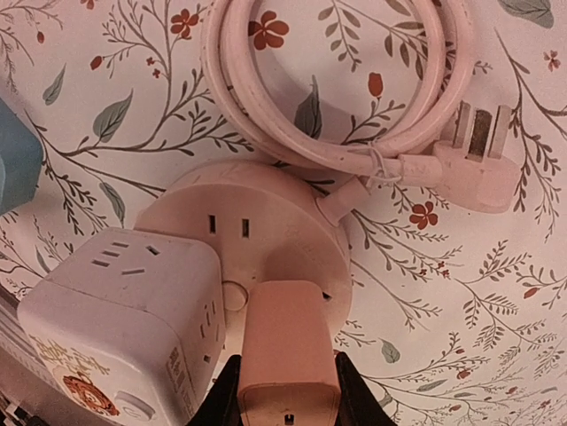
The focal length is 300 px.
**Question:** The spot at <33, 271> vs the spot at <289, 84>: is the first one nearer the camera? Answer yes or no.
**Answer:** no

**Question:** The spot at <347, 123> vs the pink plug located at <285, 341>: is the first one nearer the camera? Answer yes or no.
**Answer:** no

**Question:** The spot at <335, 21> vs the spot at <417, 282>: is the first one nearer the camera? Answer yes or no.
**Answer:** yes

